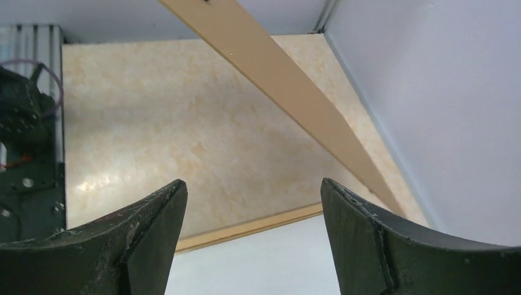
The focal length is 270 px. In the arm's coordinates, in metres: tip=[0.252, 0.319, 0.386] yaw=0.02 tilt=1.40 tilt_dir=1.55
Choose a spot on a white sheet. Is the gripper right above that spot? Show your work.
White sheet: pixel (246, 270)
Where the gripper would land: (204, 265)
Offset right in the picture ≈ 0.073 m
Offset up in the picture ≈ -0.006 m
Picture right, in the arm's axes = (cos(yaw), sin(yaw)) = (cos(0.02), sin(0.02)) = (1.000, 0.020)
Picture up, in the arm's axes = (-sin(yaw), cos(yaw)) = (-0.020, 1.000)
Move = offset right · picture right + offset up · picture up = 0.073 · (1.000, 0.020) + (-0.006) · (-0.020, 1.000) = (0.073, -0.005) m
Target = tip + move = (0.252, 0.319) + (0.073, -0.005) = (0.325, 0.314) m
Distance to move = √(0.073² + (-0.005)²) = 0.073 m
Lined up (within 0.02 m)? 0.073 ≥ 0.02, so no
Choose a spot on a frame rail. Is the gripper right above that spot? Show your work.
Frame rail: pixel (258, 227)
Where the gripper would land: (204, 265)
Offset right in the picture ≈ 0.092 m
Offset up in the picture ≈ 0.069 m
Picture right, in the arm's axes = (cos(yaw), sin(yaw)) = (cos(0.02), sin(0.02)) = (1.000, 0.020)
Picture up, in the arm's axes = (-sin(yaw), cos(yaw)) = (-0.020, 1.000)
Move = offset right · picture right + offset up · picture up = 0.092 · (1.000, 0.020) + 0.069 · (-0.020, 1.000) = (0.091, 0.071) m
Target = tip + move = (0.252, 0.319) + (0.091, 0.071) = (0.343, 0.390) m
Distance to move = √(0.091² + 0.071²) = 0.115 m
Lined up (within 0.02 m)? 0.115 ≥ 0.02, so no
